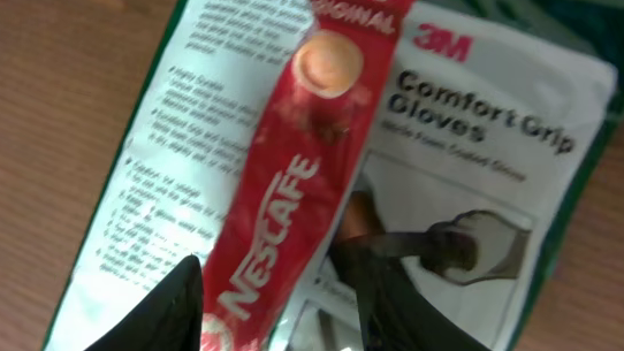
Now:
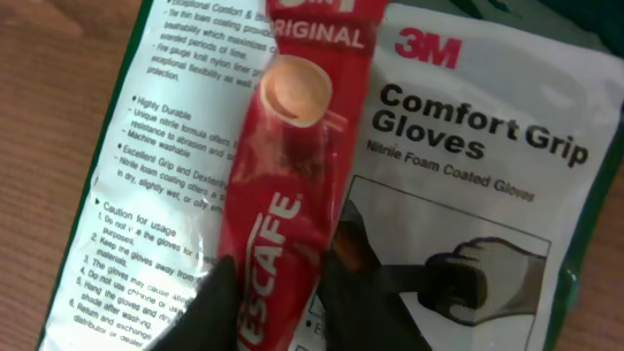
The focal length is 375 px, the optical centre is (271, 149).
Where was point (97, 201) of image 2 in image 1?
[128, 162]
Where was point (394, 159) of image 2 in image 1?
[405, 137]
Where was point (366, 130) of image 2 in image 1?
[383, 110]
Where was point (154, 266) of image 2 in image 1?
[177, 223]
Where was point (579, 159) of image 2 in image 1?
[566, 148]
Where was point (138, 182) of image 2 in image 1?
[168, 145]
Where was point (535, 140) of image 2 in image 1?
[529, 129]
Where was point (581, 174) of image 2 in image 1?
[567, 161]
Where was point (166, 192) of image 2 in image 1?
[193, 156]
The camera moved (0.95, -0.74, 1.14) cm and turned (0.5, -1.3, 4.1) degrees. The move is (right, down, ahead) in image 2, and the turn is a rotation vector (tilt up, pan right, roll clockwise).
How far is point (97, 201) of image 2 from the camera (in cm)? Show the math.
In image 1: (128, 162)
Lens distortion: small
Corrected for the turn = (128, 162) rotated by (-0.5, 1.3, -4.1) degrees = (139, 175)
Disparity in x = 139 - 97 = 42 px
Pixels from centre = 139 - 271 = -132 px
Depth = (focal length * move right - pixels from centre * move ahead) / disparity = (375 * 0.95 - (-132) * 1.14) / 42 = (356.25 - (-150.48)) / 42 = 506.73 / 42 = 12.1 cm
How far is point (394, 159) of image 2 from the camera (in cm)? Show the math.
In image 1: (405, 137)
Lens distortion: small
Corrected for the turn = (405, 137) rotated by (-0.5, 1.3, -4.1) degrees = (414, 130)
Disparity in y = 130 - 159 = -29 px
Pixels from centre = 130 - 149 = -19 px
Depth = (focal length * move down - pixels from centre * move ahead) / disparity = (375 * (-0.74) - (-19) * 1.14) / (-29) = (-277.5 - (-21.66)) / (-29) = -255.84 / (-29) = 8.8 cm
